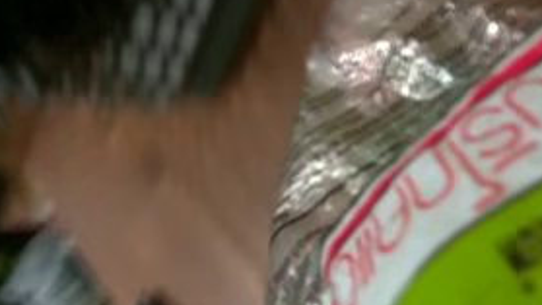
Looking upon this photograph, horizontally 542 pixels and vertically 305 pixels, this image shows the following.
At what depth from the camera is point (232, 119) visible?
59.4 cm

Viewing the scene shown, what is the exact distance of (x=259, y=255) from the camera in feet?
1.778

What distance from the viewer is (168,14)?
1.798 feet

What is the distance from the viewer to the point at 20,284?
2.351 meters

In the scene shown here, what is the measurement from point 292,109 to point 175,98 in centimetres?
12.3

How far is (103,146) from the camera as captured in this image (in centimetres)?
77.7

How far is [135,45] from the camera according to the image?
54.8 centimetres

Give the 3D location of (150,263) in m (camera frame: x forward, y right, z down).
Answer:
(0.672, -0.119, 0.114)

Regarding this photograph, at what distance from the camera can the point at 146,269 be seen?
2.221ft

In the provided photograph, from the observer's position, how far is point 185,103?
657mm

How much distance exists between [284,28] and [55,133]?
0.446 meters

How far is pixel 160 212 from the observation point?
0.670 metres

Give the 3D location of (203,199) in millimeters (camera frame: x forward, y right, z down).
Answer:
(615, -61, 45)

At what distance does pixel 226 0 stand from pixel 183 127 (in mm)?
144

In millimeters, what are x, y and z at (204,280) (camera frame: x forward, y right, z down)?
(597, -58, 119)
